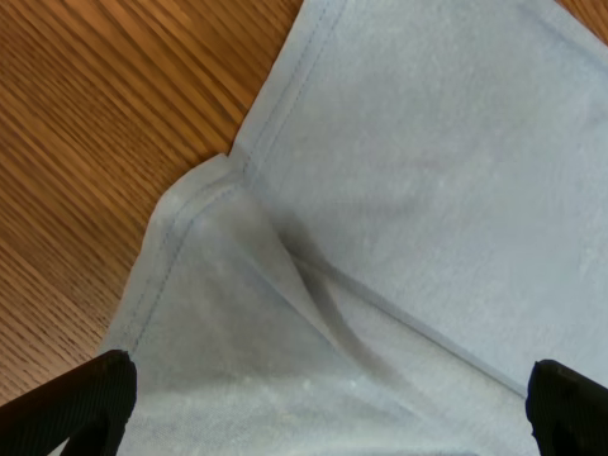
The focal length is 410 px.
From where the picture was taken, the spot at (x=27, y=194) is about seventeen centimetres away.
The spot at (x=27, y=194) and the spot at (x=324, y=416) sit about sixteen centimetres from each other.
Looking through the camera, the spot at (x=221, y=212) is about eighteen centimetres away.
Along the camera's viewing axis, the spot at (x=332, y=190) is eighteen centimetres out.
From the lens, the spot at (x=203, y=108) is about seventeen centimetres away.
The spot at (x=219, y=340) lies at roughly eighteen centimetres from the camera.
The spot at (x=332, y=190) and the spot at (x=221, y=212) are five centimetres apart.
